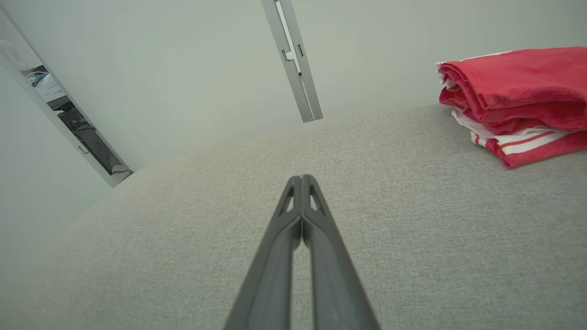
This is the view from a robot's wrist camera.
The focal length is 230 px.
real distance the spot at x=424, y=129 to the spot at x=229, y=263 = 31.6 centimeters
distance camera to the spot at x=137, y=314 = 24.5 centimeters
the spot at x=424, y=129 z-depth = 32.7 centimeters
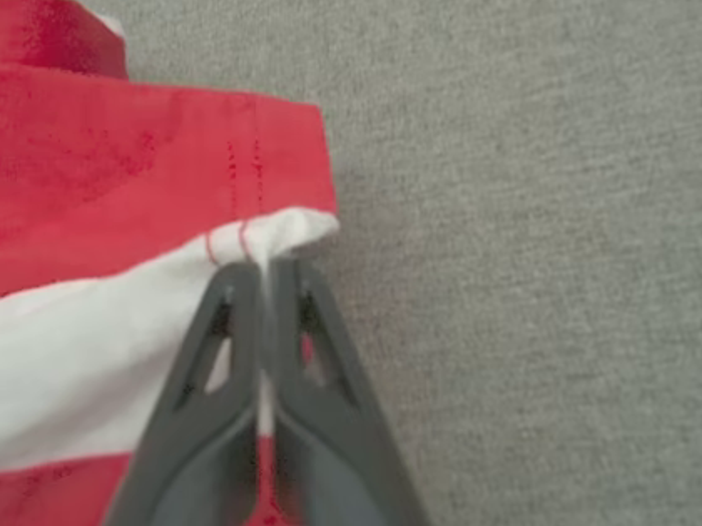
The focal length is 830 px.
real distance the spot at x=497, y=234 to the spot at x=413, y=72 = 5.4 centimeters
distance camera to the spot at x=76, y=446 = 12.7 centimeters
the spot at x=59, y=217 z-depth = 14.9 centimeters
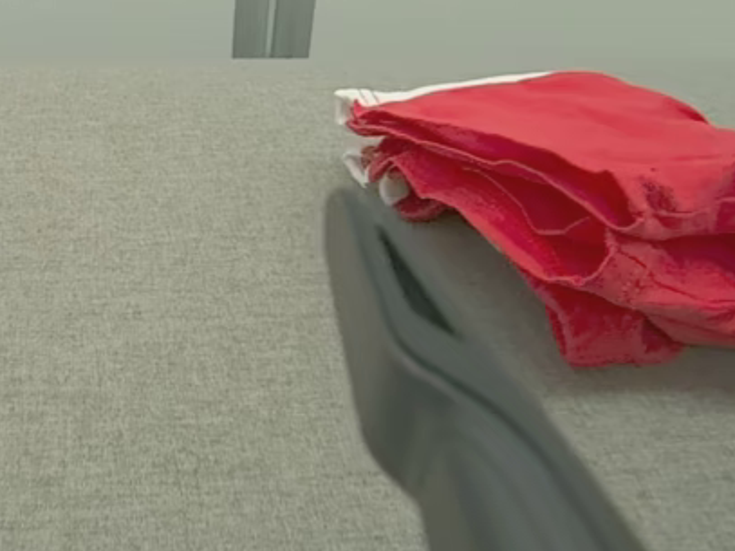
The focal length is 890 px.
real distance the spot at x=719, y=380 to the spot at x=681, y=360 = 1.2 centimeters
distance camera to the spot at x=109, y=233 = 34.6 centimeters
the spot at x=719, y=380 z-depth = 33.8 centimeters
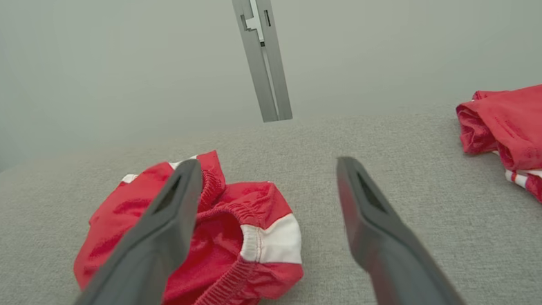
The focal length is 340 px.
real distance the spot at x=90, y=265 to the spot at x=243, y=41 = 63.1 centimeters
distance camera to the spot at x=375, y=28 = 71.8 centimeters
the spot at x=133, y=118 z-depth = 93.1 centimeters
